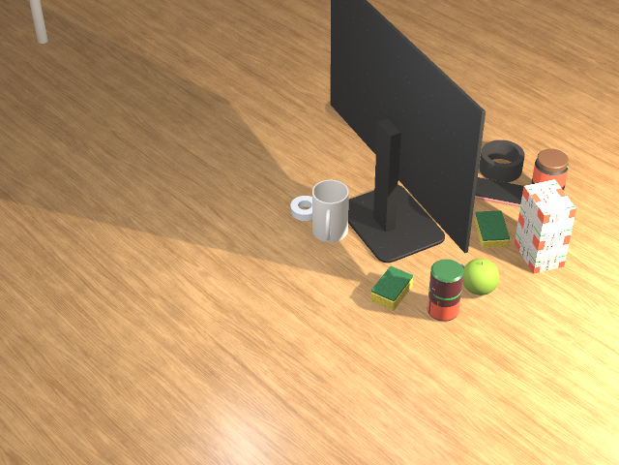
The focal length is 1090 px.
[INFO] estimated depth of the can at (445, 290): 7ft.
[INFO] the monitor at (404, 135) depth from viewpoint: 7ft.
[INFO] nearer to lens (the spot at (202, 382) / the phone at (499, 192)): The spot at (202, 382).
